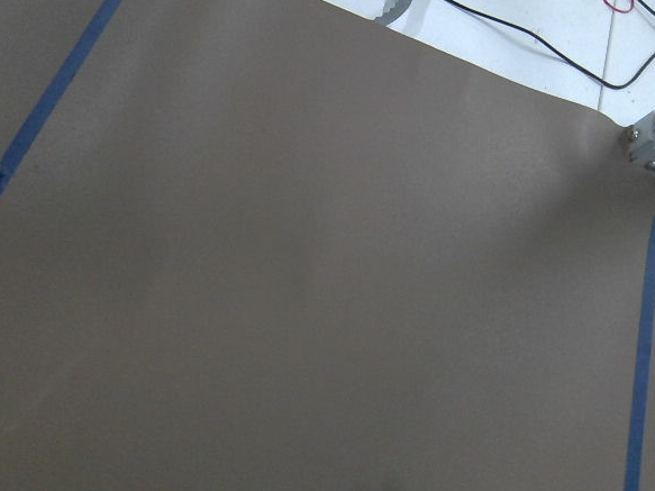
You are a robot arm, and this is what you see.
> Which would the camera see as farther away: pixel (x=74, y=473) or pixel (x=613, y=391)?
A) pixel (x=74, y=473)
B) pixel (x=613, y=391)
B
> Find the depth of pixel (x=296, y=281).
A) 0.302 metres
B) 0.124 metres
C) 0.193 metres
A
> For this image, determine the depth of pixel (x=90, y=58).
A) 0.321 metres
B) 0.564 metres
A
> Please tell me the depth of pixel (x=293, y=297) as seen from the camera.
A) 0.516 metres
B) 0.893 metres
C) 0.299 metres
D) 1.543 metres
C
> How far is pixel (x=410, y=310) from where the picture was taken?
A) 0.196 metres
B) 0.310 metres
B
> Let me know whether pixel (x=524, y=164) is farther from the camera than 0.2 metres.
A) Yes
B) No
A
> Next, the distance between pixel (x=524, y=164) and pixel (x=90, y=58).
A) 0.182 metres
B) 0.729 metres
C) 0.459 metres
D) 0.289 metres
D
